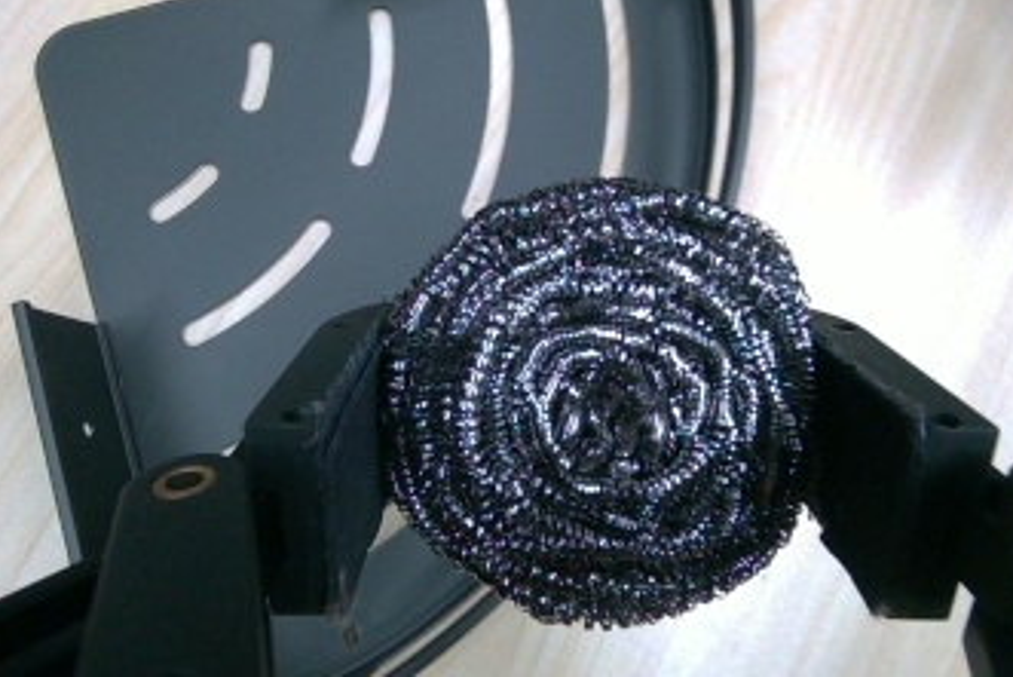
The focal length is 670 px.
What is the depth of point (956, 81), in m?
0.238
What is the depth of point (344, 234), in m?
0.213
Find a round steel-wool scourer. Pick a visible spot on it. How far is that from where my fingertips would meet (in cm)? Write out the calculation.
Where the fingertips would meet: pixel (583, 353), depth: about 11.4 cm
Round steel-wool scourer: pixel (601, 378), depth: about 8.1 cm
Ahead = object depth - fingertip depth = 8.1 - 11.4 = -3.3 cm
Right of the fingertips: about -0.1 cm
Down from the fingertips: about 0.1 cm
Total distance = sqrt(ahead^2 + right^2 + down^2) = sqrt((-3.3)^2 + (-0.1)^2 + 0.1^2) = 3.3 cm
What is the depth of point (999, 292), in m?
0.226
